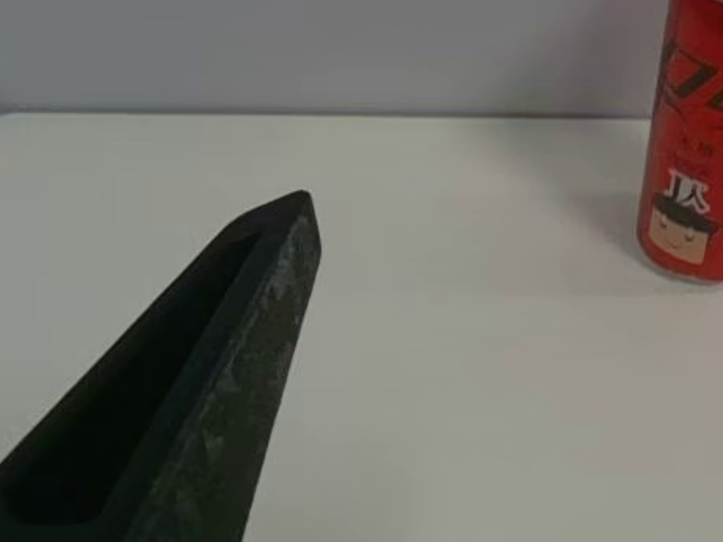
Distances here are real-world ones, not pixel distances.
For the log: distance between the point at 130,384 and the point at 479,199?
roughly 0.381 metres
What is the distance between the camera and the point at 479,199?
roughly 0.467 metres
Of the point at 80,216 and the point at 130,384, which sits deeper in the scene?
the point at 80,216
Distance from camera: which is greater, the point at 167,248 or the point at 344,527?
the point at 167,248
